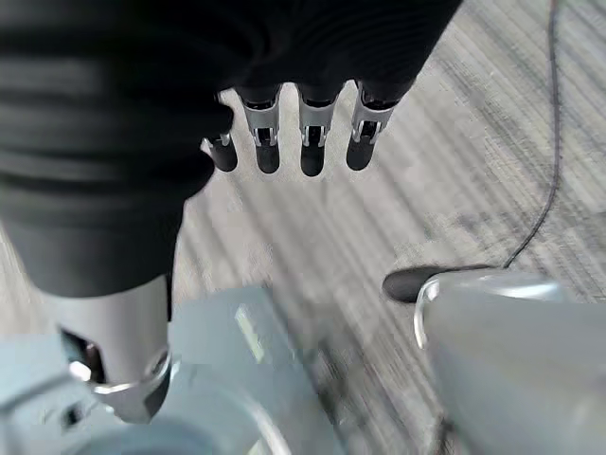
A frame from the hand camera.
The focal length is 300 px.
Question: How far is pixel (476, 104) from where the picture was taken in cm? Round it.
Answer: around 54 centimeters

Question: Give me the depth of pixel (265, 243). Report lengths in cm. Round it.
Answer: around 66 centimeters

Question: Is pixel (379, 305) less than 100 centimeters away from where the picture was taken?
Answer: yes

Question: Next, the distance between pixel (511, 233) and pixel (265, 243). Report lengths in cm. Round it.
Answer: around 46 centimeters

Question: Depth ordering question: pixel (511, 233) in front of pixel (21, 433) relative to the camera?
Answer: no

